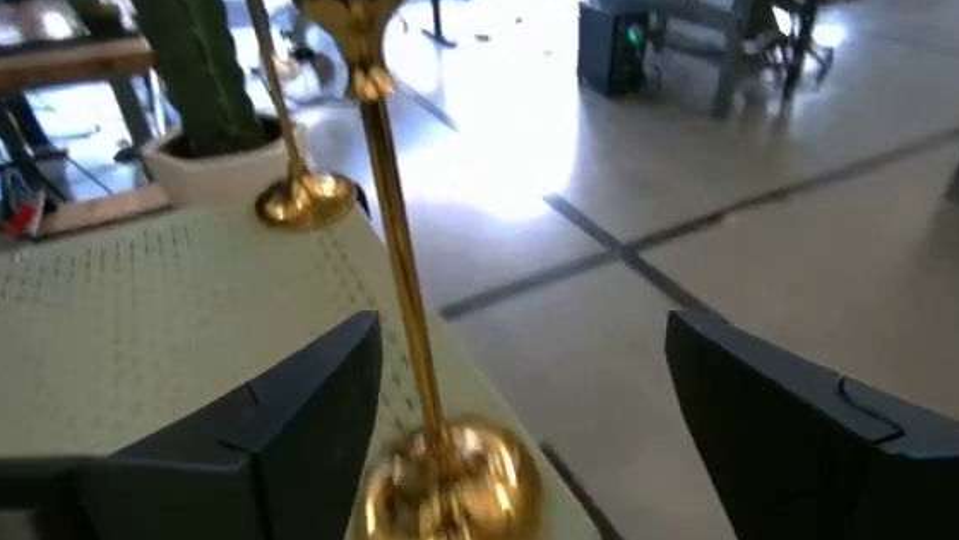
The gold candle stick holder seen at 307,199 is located twenty-nine centimetres from the end effector's fingertips.
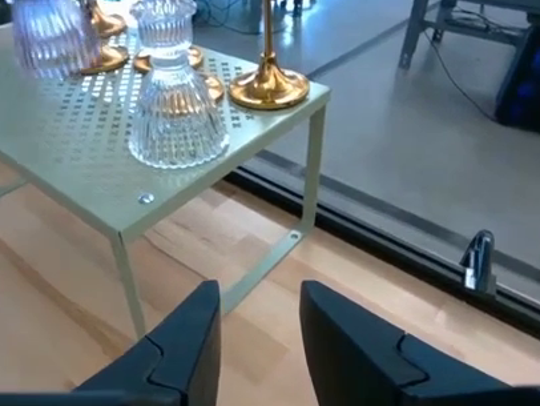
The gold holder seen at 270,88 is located twenty-six centimetres from the end effector's fingertips.
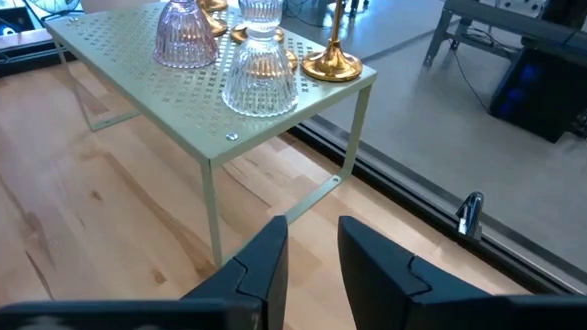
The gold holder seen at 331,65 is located twenty-six centimetres from the end effector's fingertips.
